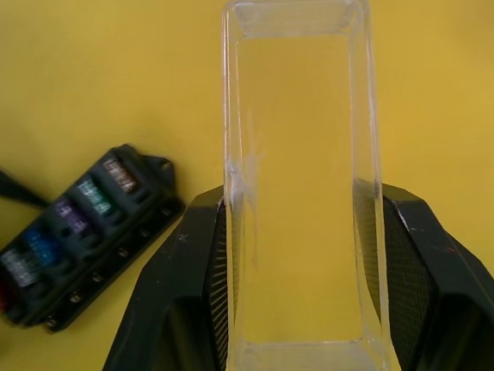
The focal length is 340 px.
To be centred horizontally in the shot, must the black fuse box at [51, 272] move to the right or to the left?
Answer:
right
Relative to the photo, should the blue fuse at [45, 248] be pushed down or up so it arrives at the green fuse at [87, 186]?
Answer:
up
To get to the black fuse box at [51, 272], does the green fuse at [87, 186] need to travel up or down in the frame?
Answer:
down
